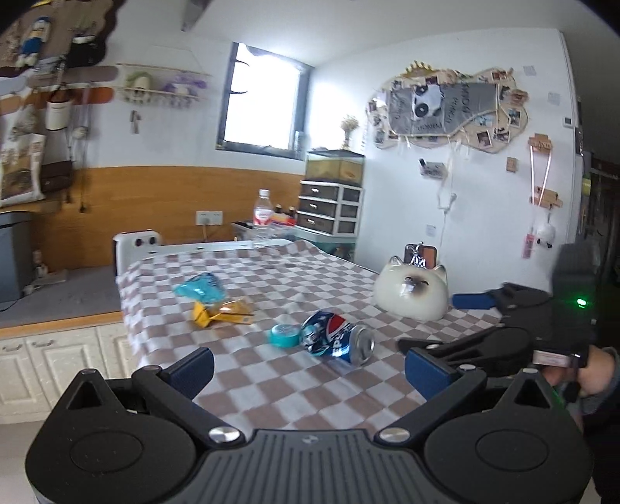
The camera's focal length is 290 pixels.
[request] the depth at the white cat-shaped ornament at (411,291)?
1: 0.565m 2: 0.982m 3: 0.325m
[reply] 1
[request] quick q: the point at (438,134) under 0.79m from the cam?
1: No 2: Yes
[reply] 1
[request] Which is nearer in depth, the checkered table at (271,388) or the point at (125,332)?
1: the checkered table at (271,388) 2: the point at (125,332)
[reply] 1
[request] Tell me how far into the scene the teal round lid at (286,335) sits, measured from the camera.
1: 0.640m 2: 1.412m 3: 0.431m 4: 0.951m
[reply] 3
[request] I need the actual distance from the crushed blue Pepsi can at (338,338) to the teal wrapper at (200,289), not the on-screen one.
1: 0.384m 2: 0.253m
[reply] 2
